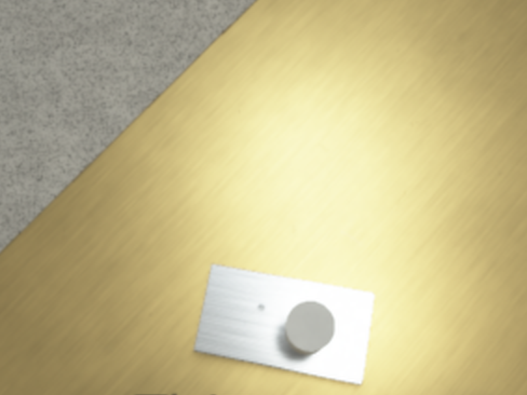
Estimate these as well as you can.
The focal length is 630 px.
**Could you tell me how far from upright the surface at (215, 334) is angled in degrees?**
roughly 90°

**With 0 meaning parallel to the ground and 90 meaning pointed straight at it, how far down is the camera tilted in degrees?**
roughly 74°

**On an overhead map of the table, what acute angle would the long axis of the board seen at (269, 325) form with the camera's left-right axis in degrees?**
roughly 11°

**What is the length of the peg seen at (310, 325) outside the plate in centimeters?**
roughly 4.6 cm

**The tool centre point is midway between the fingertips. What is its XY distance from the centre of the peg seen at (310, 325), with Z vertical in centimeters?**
roughly 4.9 cm

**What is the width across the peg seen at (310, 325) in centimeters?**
roughly 2.6 cm

